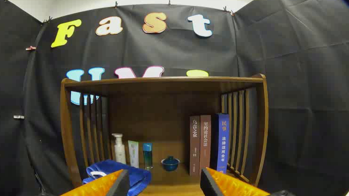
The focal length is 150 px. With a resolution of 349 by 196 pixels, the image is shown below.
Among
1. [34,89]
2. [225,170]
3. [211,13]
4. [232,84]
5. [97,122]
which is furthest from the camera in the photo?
[211,13]

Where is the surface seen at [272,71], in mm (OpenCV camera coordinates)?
(664, -215, 877)

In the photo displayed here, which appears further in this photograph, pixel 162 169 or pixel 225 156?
pixel 162 169

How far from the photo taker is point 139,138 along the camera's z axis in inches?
26.19

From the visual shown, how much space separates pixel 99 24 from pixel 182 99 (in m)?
1.061

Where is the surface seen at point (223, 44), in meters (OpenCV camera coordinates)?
(0.407, -0.512, 1.164)

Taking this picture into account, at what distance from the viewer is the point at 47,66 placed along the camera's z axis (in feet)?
3.111

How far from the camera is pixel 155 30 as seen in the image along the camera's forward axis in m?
1.111

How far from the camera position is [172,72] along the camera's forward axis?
1.085 m

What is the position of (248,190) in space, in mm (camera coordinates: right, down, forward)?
(55, 76, 82)

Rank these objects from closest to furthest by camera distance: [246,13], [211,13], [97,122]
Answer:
[97,122] → [246,13] → [211,13]

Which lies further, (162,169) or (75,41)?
(75,41)

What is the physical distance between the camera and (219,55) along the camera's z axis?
3.759ft

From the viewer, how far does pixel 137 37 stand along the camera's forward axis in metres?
1.083

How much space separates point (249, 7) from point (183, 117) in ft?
4.149

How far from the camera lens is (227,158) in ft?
1.637

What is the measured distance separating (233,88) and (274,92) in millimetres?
576

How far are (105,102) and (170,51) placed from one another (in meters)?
0.684

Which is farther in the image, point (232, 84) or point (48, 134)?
point (48, 134)

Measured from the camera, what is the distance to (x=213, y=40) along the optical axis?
3.799 ft

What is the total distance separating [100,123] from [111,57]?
693mm

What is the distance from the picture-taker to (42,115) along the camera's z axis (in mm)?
893

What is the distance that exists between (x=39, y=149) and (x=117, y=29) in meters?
1.336
